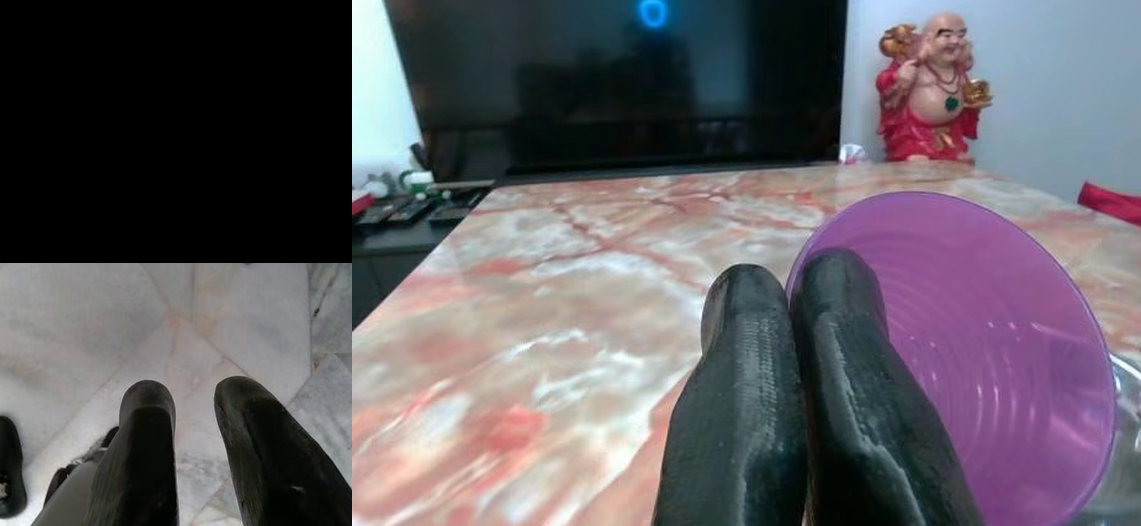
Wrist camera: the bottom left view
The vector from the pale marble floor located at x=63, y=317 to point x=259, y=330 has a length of 41.4 centimeters.
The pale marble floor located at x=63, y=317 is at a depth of 63.0 centimeters.
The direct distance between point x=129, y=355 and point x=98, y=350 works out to 6.3 centimeters.
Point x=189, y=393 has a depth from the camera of 65.3 centimeters.
